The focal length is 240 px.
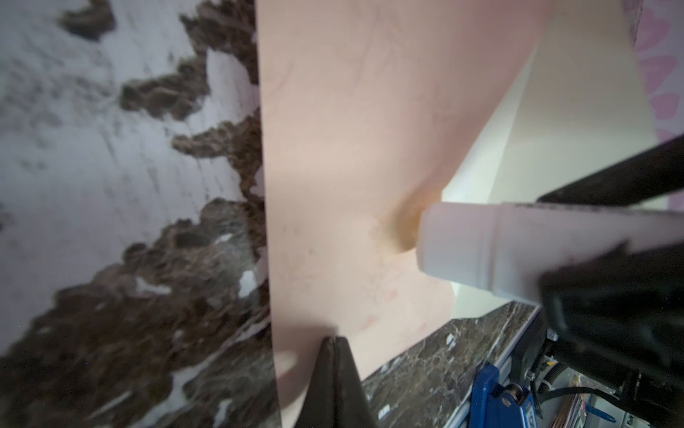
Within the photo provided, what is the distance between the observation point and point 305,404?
63mm

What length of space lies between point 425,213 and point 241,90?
0.063m

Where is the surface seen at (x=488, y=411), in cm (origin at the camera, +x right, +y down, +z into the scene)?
(13.1, 15.5, 20.1)

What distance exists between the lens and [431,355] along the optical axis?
0.501 ft

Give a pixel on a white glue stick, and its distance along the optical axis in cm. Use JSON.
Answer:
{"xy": [474, 244], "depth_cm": 6.5}

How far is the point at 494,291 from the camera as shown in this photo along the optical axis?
64mm

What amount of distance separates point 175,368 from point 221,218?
4.1cm

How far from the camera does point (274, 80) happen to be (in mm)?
67

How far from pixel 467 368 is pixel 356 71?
22.1cm

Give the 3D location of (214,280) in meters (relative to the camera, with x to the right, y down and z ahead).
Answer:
(-0.034, 0.018, 0.068)

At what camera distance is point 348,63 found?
70 millimetres

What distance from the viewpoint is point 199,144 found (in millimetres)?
61

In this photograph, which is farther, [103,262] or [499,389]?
[499,389]

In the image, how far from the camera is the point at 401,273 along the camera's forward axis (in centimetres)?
11.7

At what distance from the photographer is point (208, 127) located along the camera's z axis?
0.061 m

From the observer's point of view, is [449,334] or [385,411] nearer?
[385,411]

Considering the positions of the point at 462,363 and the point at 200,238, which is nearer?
the point at 200,238

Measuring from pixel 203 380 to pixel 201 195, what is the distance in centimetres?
5.2

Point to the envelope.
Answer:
(352, 148)
